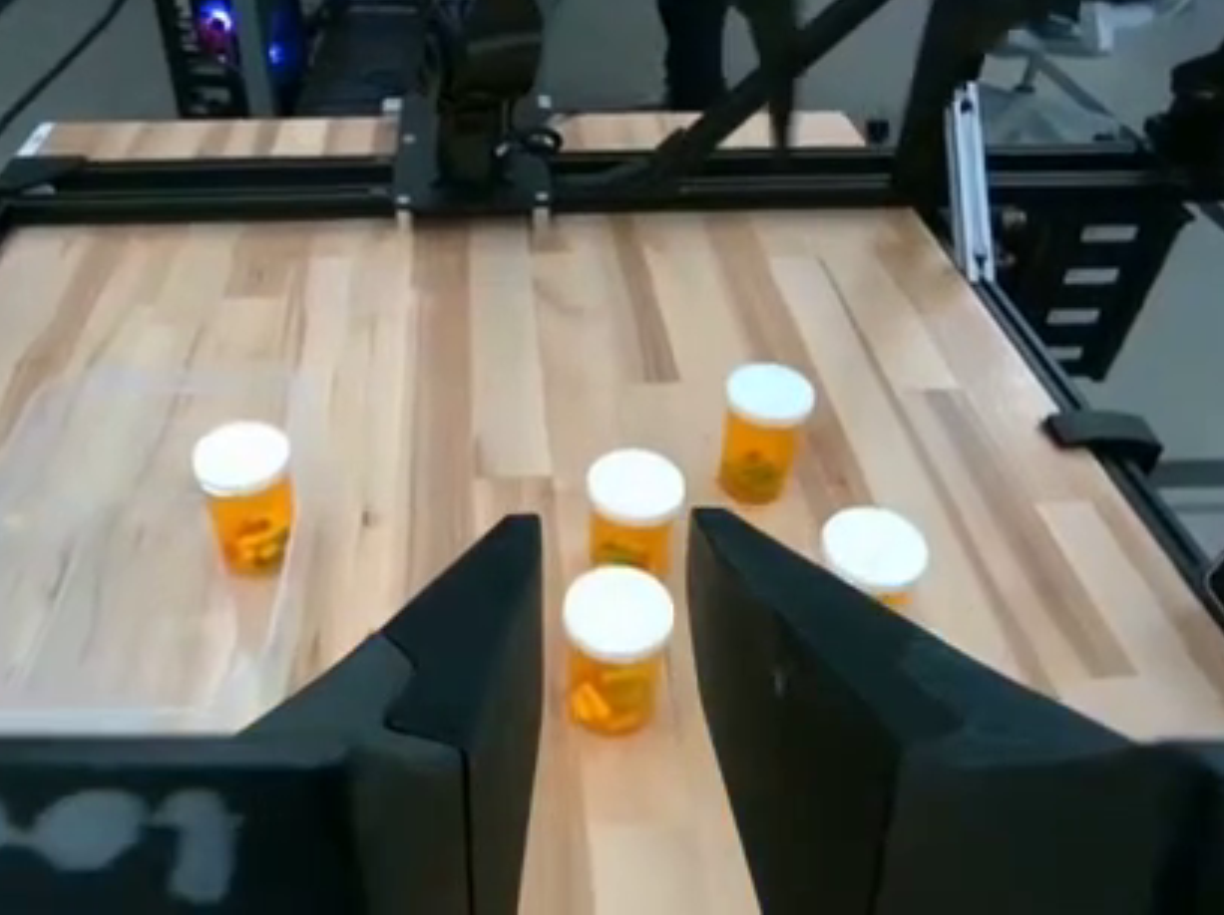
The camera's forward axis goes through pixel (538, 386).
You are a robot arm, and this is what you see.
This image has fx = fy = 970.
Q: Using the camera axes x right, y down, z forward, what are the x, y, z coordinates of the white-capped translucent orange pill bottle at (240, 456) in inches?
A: (-5.5, 1.3, 18.0)
